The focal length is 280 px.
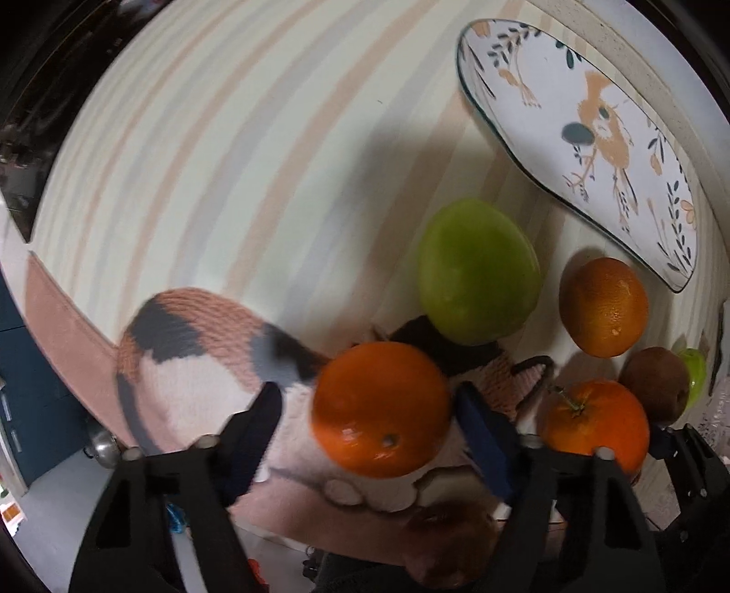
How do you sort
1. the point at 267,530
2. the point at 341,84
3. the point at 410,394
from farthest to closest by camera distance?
the point at 267,530, the point at 341,84, the point at 410,394

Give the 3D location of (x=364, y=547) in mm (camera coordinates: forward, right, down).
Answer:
(156, -2, 181)

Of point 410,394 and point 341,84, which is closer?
point 410,394

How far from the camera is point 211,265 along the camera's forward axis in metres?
0.13

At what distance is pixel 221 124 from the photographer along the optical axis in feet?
0.41

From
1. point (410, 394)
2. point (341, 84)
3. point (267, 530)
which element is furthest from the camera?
point (267, 530)

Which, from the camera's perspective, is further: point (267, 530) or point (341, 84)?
point (267, 530)

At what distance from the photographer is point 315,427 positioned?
0.351 feet

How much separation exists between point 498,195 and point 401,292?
7.9cm

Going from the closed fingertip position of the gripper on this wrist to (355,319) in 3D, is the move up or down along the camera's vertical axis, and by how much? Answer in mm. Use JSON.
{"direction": "up", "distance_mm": 30}

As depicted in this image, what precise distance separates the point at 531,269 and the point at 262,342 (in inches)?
5.15

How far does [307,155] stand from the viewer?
0.13 meters

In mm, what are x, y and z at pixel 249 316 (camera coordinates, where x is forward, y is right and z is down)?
(137, -61, 4)

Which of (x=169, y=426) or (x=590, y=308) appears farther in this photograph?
(x=169, y=426)

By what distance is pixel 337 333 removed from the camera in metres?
0.14

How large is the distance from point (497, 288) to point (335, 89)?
14.1 cm

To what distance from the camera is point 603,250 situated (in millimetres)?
139

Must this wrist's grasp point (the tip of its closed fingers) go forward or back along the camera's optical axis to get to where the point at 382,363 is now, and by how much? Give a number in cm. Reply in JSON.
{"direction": "back", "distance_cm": 2.5}

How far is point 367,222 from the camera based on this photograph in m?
0.13

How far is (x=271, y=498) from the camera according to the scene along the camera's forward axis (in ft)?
0.49

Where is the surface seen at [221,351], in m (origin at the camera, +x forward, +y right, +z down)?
(0.139, -0.080, 0.023)

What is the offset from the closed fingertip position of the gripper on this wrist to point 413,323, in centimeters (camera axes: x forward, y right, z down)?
(1.0, 2.4, -2.8)

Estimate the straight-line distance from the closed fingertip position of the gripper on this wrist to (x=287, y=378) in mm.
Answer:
43

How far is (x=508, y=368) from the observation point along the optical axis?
0.473 feet

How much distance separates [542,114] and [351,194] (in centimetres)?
14.0

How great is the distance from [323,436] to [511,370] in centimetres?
11.0

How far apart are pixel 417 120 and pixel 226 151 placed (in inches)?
4.34
